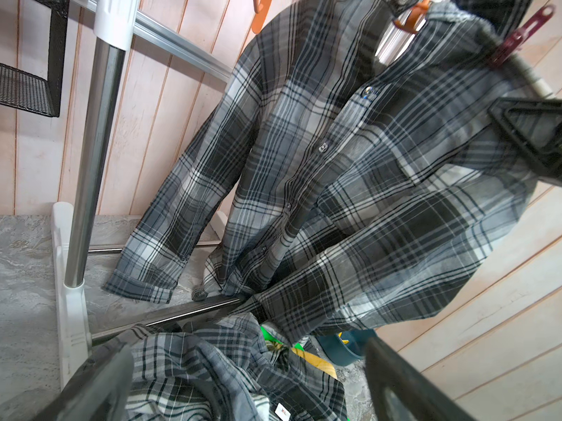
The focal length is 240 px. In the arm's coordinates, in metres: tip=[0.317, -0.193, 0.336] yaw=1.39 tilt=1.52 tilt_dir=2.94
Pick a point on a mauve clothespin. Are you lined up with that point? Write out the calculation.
Mauve clothespin: pixel (520, 35)
Where the gripper would land if lowered straight down: below the image
Error right in the image ≈ 0.169 m
Error up in the image ≈ 0.209 m
Image right, in the arm's axes = (cos(yaw), sin(yaw)) = (cos(1.39), sin(1.39)) = (0.180, 0.984)
Image up, in the arm's axes = (-sin(yaw), cos(yaw)) = (-0.984, 0.180)
Move = error right × image right + error up × image up = 0.169 × (0.180, 0.984) + 0.209 × (-0.984, 0.180) = (-0.175, 0.204) m
New position = tip + move = (0.317, -0.193) + (-0.175, 0.204) = (0.142, 0.011) m
Distance to move = √((-0.175)² + 0.204²) = 0.269 m
Lined up (within 0.02 m)? 0.269 ≥ 0.02, so no
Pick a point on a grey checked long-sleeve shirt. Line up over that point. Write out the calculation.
Grey checked long-sleeve shirt: pixel (355, 182)
Where the gripper would land if lowered straight down: below the image
Error right in the image ≈ 0.149 m
Error up in the image ≈ 0.252 m
Image right, in the arm's axes = (cos(yaw), sin(yaw)) = (cos(1.39), sin(1.39)) = (0.180, 0.984)
Image up, in the arm's axes = (-sin(yaw), cos(yaw)) = (-0.984, 0.180)
Move = error right × image right + error up × image up = 0.149 × (0.180, 0.984) + 0.252 × (-0.984, 0.180) = (-0.221, 0.192) m
New position = tip + move = (0.317, -0.193) + (-0.221, 0.192) = (0.096, -0.001) m
Distance to move = √((-0.221)² + 0.192²) = 0.293 m
Lined up before the move (within 0.02 m)? 0.293 ≥ 0.02, so no
